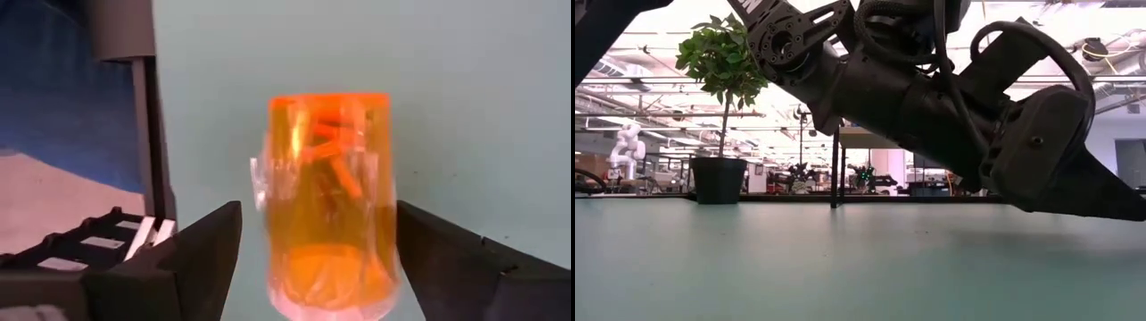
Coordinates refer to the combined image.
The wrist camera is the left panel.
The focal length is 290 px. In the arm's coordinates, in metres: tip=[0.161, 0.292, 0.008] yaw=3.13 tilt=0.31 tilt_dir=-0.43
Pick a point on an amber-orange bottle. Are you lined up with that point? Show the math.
Amber-orange bottle: at (329, 195)
Going straight down, the gripper lands at: (314, 210)
Gap right in the picture ≈ 0.008 m
Gap up in the picture ≈ 0.013 m
Picture right, in the arm's axes = (cos(yaw), sin(yaw)) = (cos(3.13), sin(3.13)) = (-1.000, 0.012)
Picture up, in the arm's axes = (-sin(yaw), cos(yaw)) = (-0.012, -1.000)
Move = gap right × picture right + gap up × picture up = 0.008 × (-1.000, 0.012) + 0.013 × (-0.012, -1.000) = (-0.008, -0.013) m
New position = tip + move = (0.161, 0.292) + (-0.008, -0.013) = (0.153, 0.279) m
Distance to move = √((-0.008)² + (-0.013)²) = 0.015 m
Lined up (within 0.02 m)? 0.015 < 0.02, so yes
